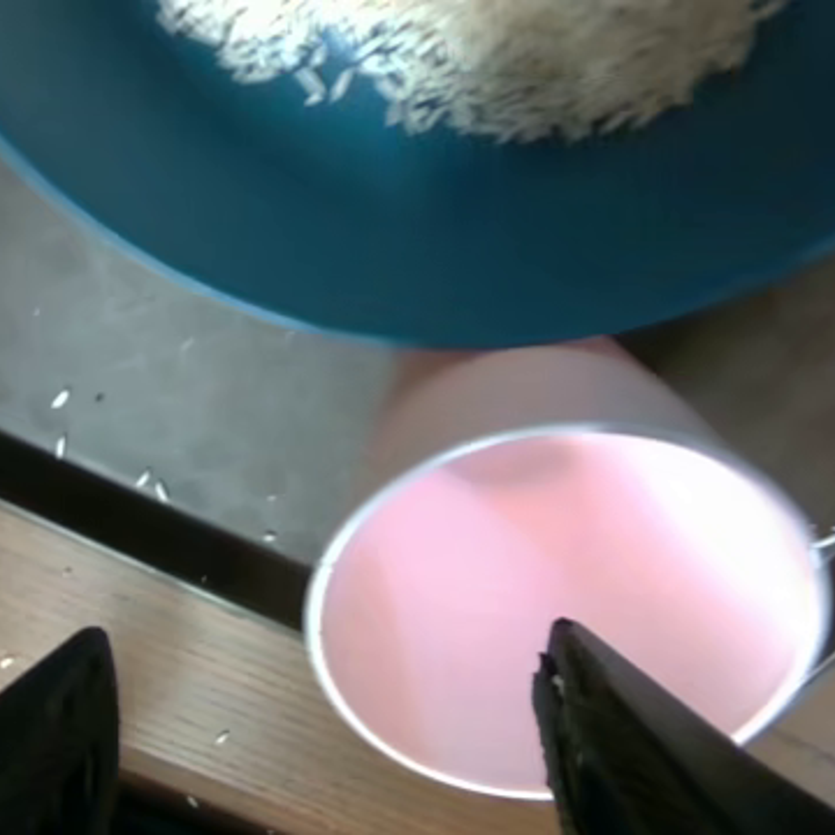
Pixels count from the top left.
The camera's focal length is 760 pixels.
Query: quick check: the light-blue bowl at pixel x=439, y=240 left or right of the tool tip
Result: Right
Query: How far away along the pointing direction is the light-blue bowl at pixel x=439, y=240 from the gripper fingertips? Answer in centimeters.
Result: ~8.3 centimeters
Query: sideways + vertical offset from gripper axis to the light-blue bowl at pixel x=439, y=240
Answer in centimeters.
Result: Right by 2.5 centimeters, up by 4.0 centimeters
